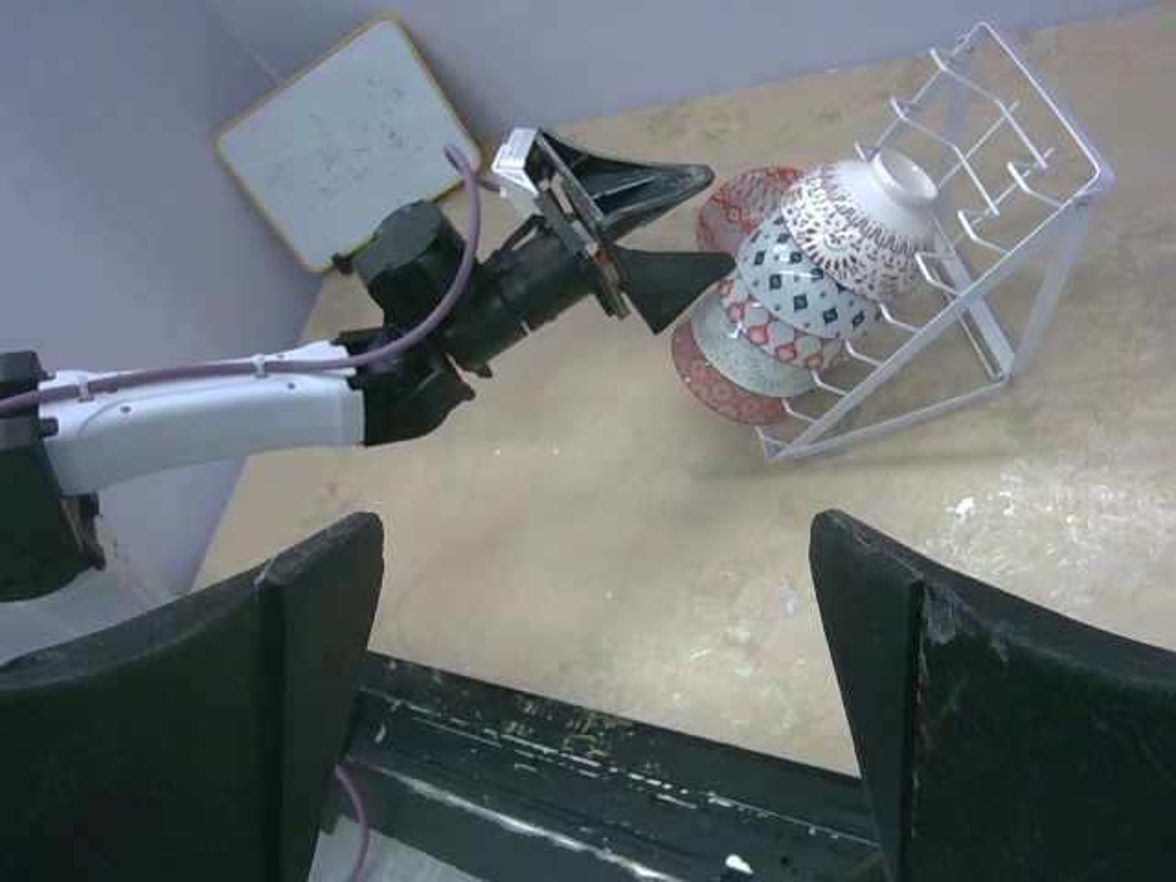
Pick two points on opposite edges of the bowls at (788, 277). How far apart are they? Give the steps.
Actual span ≈ 10.2 cm
Opposite edges: (747, 239), (854, 337)
Apparent span = √((854 - 747)² + (337 - 239)²) = 145 px
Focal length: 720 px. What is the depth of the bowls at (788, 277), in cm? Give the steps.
Distance from the camera = focal length · actual span / apparent span = 720 · 10.2 / 145 = 50.6 cm
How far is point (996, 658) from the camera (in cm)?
7.9
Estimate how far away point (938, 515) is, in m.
0.546
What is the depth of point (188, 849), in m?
0.082
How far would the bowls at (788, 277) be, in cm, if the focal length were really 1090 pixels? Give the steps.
Distance from the camera = focal length · actual span / apparent span = 1090 · 10.2 / 145 = 76.7 cm
